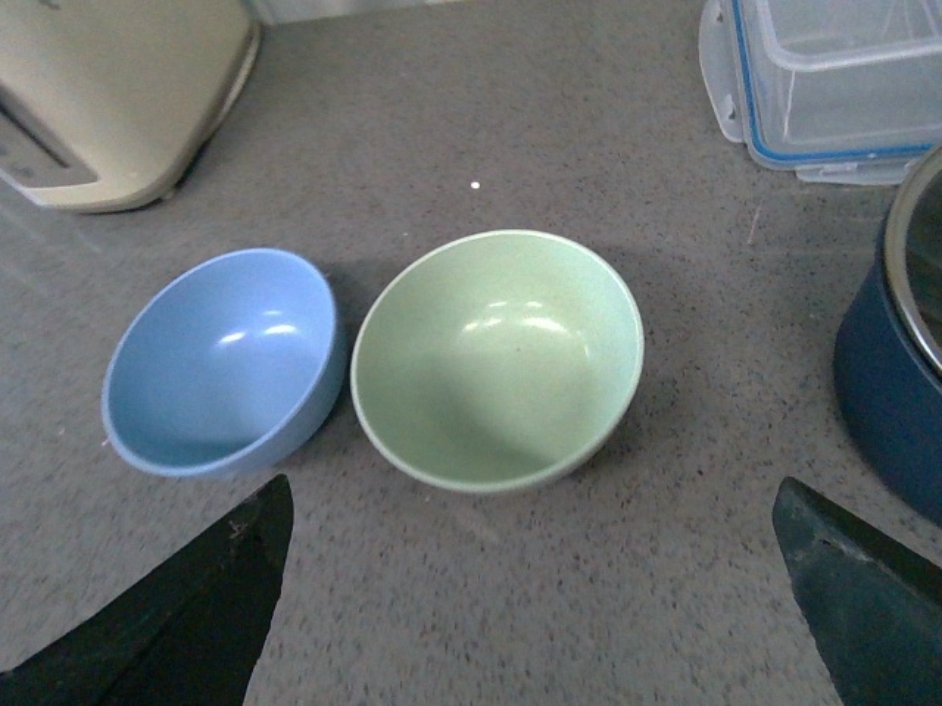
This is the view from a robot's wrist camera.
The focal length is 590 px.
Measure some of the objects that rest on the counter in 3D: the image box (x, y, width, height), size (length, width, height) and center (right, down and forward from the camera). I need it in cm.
light green bowl: [350, 231, 293, 262]; [12.6, 12.5, 5.4]; [1.5, 1.1, 28.1] cm

